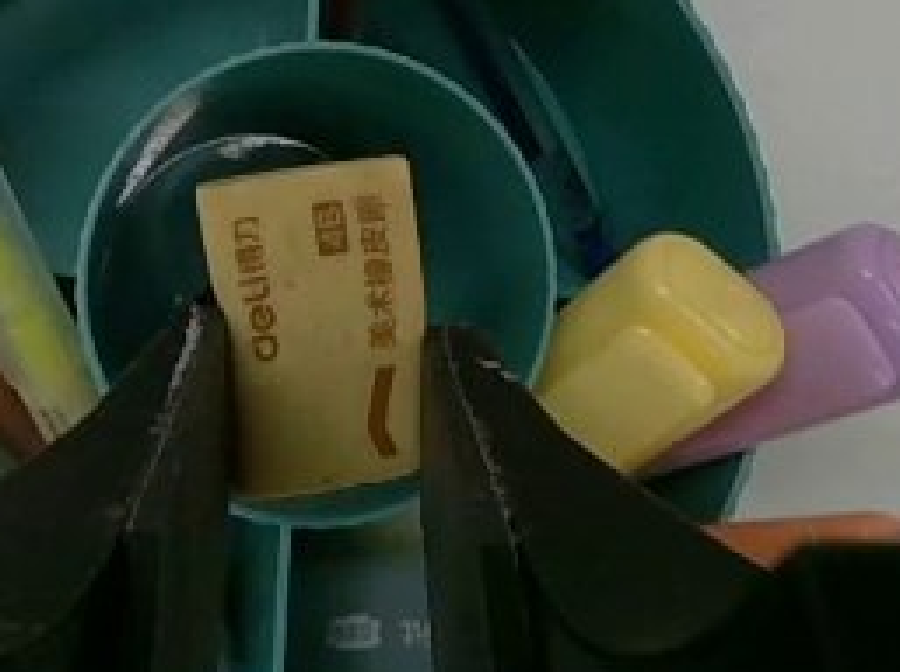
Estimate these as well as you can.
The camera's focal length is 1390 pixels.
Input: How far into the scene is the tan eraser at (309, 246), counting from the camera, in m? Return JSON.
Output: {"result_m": 0.136}
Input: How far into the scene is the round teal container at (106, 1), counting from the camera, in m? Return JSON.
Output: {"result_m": 0.269}
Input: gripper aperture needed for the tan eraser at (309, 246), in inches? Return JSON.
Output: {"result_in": 0.8}
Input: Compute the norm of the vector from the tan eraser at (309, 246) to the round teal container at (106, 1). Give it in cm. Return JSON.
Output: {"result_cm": 14.4}
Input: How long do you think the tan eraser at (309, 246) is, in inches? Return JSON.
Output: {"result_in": 1.3}
